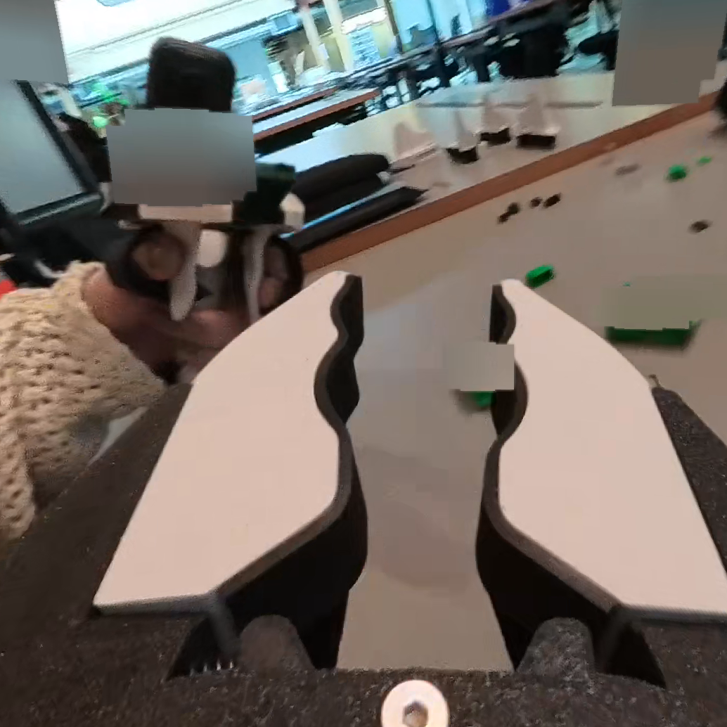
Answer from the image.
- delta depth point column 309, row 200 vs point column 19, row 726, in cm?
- 60.5cm
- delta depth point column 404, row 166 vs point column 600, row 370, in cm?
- 64.7cm
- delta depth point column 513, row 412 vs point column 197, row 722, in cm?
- 3.5cm
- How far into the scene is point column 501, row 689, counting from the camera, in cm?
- 5.2cm
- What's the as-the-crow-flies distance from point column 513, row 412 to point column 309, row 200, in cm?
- 61.4cm
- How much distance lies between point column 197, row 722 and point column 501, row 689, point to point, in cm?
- 2.7cm
